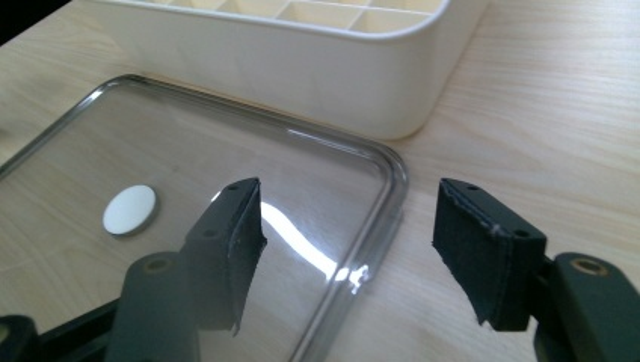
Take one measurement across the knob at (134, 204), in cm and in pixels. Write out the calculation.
Physical size ~ 3.5 cm
Opposite edges: (108, 231), (150, 189)
Apparent size = sqrt((150 - 108)**2 + (231 - 189)**2) = 59 px
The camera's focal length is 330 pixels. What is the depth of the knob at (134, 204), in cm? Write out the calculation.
Distance = focal length * physical size / apparent size = 330 * 3.5 / 59 = 19.6 cm
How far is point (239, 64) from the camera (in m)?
0.21
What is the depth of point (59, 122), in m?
0.29
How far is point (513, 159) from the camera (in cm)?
17.8
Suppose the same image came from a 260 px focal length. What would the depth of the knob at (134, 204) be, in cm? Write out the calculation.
Distance = focal length * physical size / apparent size = 260 * 3.5 / 59 = 15.4 cm
